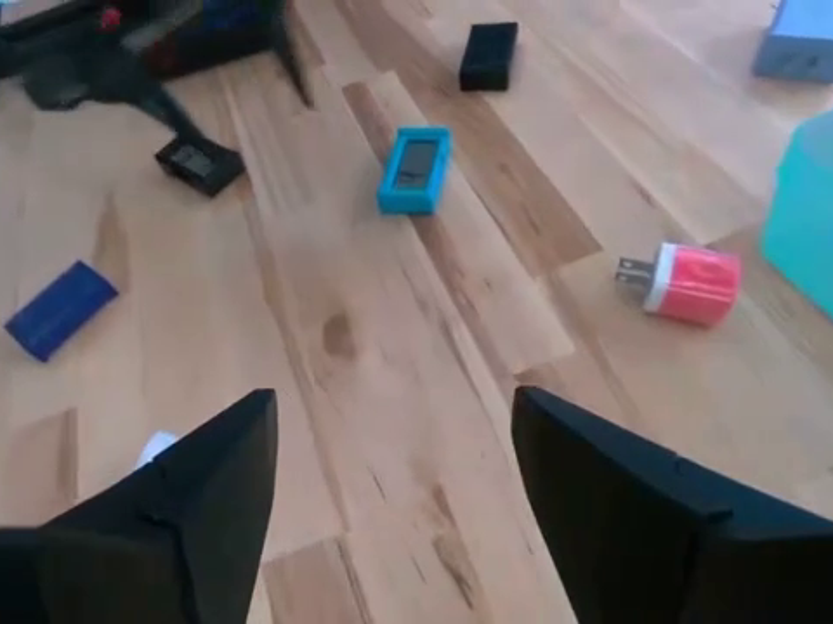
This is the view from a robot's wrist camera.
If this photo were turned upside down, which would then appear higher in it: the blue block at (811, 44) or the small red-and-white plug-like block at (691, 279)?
the small red-and-white plug-like block
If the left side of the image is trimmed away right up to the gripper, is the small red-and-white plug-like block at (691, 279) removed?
no
